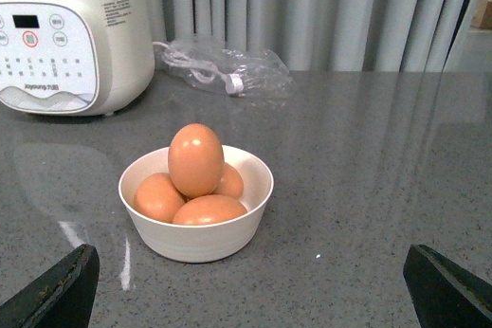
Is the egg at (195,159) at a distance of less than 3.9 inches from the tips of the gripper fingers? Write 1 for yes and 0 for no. 0
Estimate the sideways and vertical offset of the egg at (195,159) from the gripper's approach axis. left by 0.9 inches and down by 2.4 inches
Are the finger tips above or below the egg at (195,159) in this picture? below
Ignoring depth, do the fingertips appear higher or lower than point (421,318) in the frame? higher
